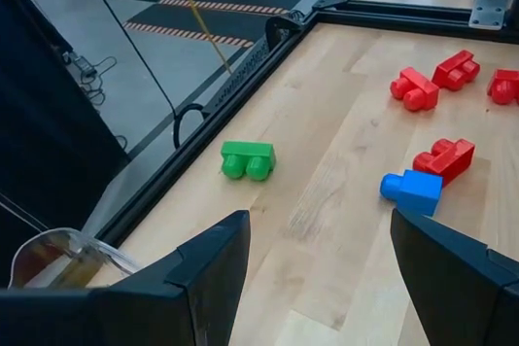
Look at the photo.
Turn the picture a full 360 degrees. Is the blue block located at x=412, y=190 now to the right or left of the green block located at x=248, y=156?
=> Right.
In a 1x2 grid whose cells are indexed by decreasing x, which cell contains the long red block located at x=447, y=161, column 0 or column 1?
=> Column 0.
After rotating the frame by 180°, which direction from the green block located at x=248, y=156, right or left, would you look to find the long red block located at x=447, y=161?
=> Left.
After a vertical flip of this frame, where would the blue block located at x=412, y=190 appear: right or left?
=> Right.
